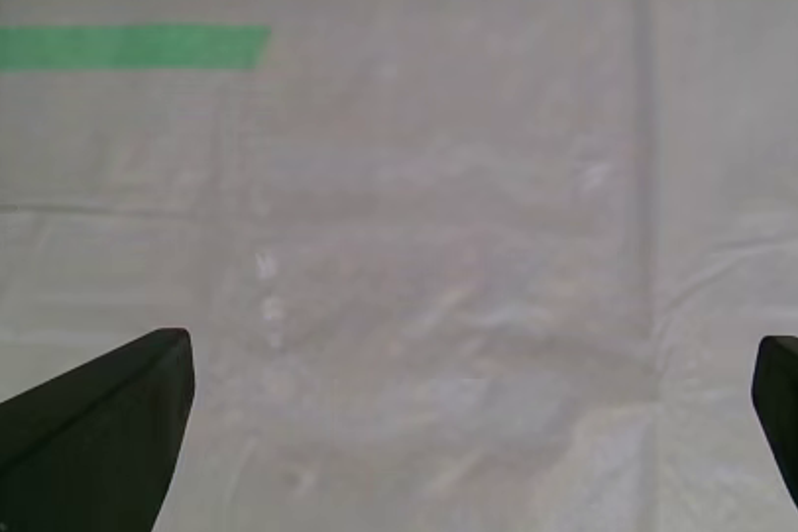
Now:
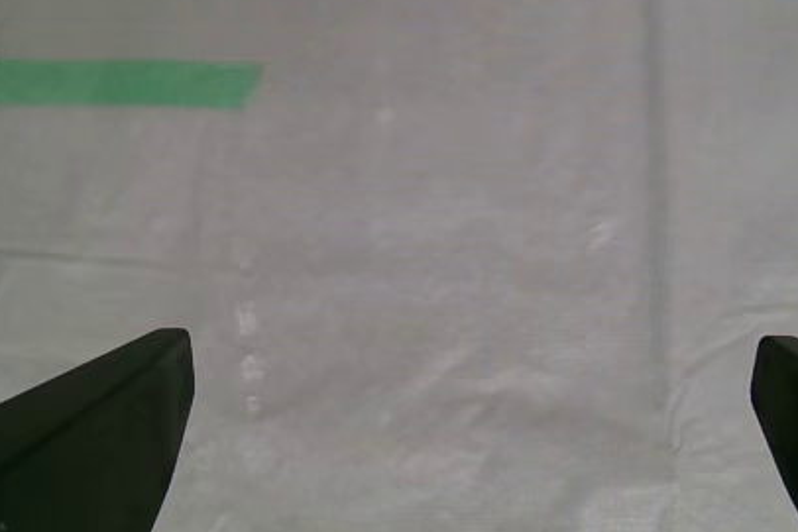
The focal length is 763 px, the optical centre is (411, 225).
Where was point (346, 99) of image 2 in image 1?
[351, 55]
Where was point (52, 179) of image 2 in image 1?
[80, 139]
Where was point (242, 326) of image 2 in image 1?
[262, 270]
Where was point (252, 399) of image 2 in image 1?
[274, 336]
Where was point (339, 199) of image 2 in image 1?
[347, 150]
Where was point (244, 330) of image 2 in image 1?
[264, 274]
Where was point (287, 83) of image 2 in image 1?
[295, 42]
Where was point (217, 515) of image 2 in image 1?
[246, 439]
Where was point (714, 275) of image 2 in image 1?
[697, 214]
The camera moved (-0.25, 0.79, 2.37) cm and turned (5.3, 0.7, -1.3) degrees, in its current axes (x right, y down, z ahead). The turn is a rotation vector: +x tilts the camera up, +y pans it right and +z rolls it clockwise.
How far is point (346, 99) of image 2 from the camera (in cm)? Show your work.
In image 1: (351, 55)
Lens distortion: small
Corrected for the turn = (351, 55) rotated by (-5.3, -0.7, 1.3) degrees = (346, 126)
Shift in y = 126 - 99 = 27 px
Pixels from centre = 126 - 225 = -99 px
Depth = (focal length * move down - pixels from centre * move ahead) / shift = (763 * 0.79 - (-99) * 2.37) / 27 = (602.77 - (-234.63)) / 27 = 837.4 / 27 = 31.0 cm
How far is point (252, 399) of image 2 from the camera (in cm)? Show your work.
In image 1: (274, 336)
Lens distortion: small
Corrected for the turn = (274, 336) rotated by (-5.3, -0.7, 1.3) degrees = (258, 406)
Shift in y = 406 - 399 = 7 px, too small to triangulate
Depth ~ 29.2 cm
